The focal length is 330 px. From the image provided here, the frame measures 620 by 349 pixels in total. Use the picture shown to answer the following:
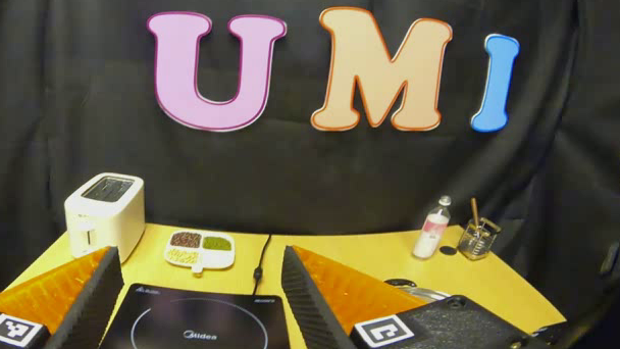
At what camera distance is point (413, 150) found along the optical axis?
809 millimetres

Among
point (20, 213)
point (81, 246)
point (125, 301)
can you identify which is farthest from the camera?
point (20, 213)

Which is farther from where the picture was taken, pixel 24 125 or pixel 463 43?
pixel 463 43

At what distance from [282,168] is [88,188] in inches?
17.23

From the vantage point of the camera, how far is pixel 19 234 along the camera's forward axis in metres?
0.582

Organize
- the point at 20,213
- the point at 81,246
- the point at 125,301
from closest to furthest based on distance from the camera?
the point at 125,301
the point at 81,246
the point at 20,213

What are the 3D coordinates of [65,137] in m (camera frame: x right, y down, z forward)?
(-0.583, -0.079, 0.622)

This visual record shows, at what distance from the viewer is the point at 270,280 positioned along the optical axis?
651 mm

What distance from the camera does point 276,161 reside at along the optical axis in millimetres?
758

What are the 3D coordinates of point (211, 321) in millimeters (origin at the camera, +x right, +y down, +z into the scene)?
(-125, 264, 442)

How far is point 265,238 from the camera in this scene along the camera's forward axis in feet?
2.646

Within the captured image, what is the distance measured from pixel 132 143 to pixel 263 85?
34.8 centimetres

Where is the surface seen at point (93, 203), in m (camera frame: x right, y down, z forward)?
(-0.382, 0.079, 0.498)

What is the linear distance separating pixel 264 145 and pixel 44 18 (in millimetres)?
662

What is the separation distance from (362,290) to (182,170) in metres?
0.688

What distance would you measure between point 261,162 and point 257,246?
0.229m

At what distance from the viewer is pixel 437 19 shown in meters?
0.675

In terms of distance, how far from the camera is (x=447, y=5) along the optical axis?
2.165 feet

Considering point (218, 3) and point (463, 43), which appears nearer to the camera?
point (218, 3)

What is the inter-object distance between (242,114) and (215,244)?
1.116 feet

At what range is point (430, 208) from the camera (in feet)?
2.948

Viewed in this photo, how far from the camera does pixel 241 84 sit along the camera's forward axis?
0.666m
